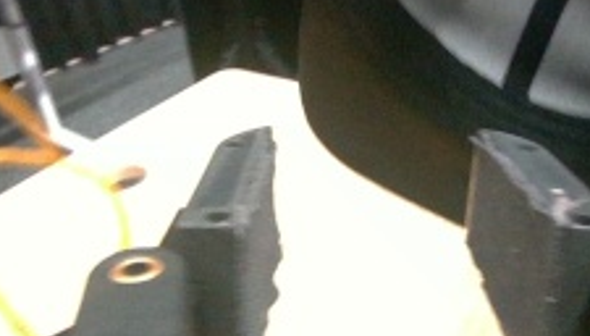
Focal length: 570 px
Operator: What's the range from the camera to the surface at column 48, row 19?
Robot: The surface at column 48, row 19 sits about 226.6 cm away.
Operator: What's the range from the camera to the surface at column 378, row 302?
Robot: The surface at column 378, row 302 sits about 39.4 cm away.
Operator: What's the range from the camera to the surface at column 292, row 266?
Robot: The surface at column 292, row 266 sits about 43.4 cm away.
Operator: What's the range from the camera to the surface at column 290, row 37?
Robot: The surface at column 290, row 37 sits about 163.0 cm away.
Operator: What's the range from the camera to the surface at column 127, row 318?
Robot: The surface at column 127, row 318 sits about 6.1 cm away.
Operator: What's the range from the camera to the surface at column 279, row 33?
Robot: The surface at column 279, row 33 sits about 162.8 cm away.
